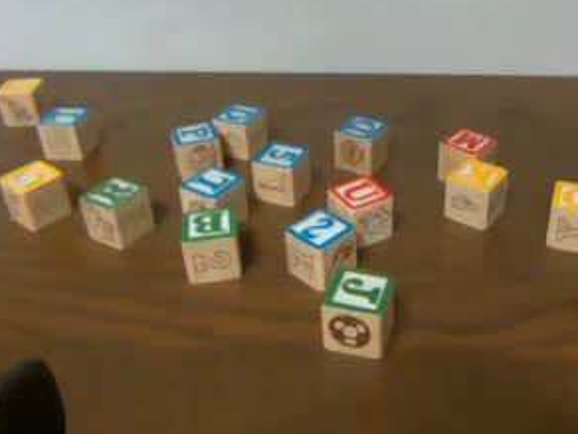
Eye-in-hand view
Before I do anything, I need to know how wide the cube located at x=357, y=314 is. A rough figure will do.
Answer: 3 centimeters
